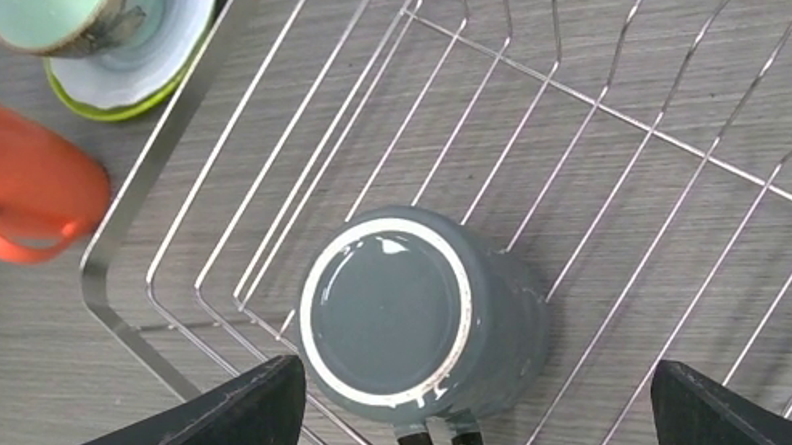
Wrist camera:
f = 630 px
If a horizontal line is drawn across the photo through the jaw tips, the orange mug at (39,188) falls above it.
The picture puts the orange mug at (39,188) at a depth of 37.9 cm.
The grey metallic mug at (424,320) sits 8.4 cm from the gripper's fingertips.
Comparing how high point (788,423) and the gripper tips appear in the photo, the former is lower.
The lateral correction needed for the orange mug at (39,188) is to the left.
